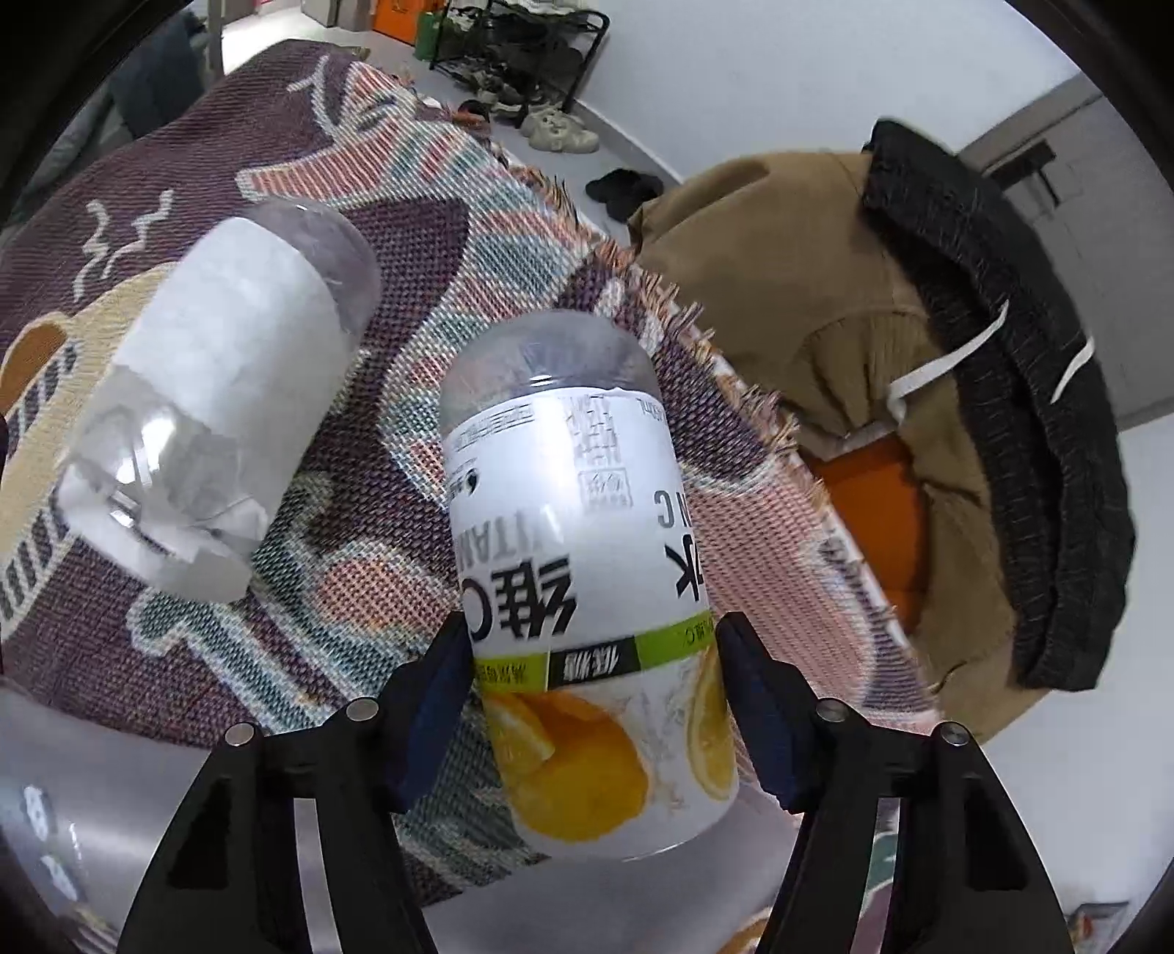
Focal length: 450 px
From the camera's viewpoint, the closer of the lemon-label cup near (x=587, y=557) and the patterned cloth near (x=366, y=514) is the lemon-label cup.
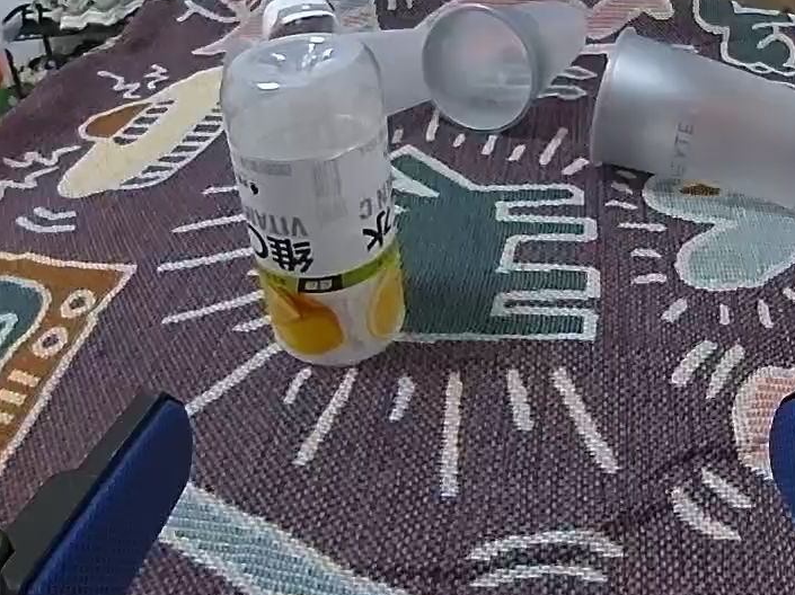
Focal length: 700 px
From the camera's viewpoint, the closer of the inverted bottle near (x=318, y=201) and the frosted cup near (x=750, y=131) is the inverted bottle.
